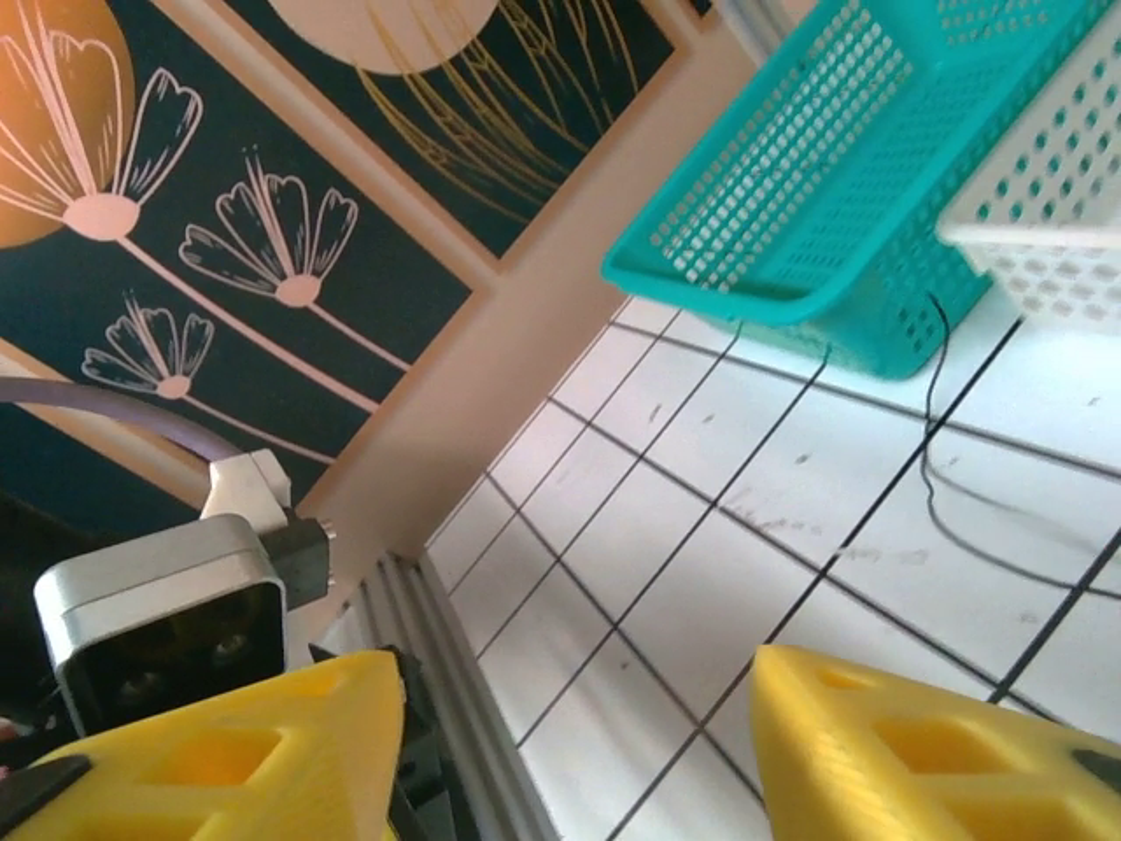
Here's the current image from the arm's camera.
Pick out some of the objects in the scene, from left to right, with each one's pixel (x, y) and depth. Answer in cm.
- floral wall art: [169, 240], 62.4 cm
- floral wall art: [489, 107], 70.2 cm
- teal plastic basket: [806, 216], 55.2 cm
- white plastic basket: [1041, 214], 33.9 cm

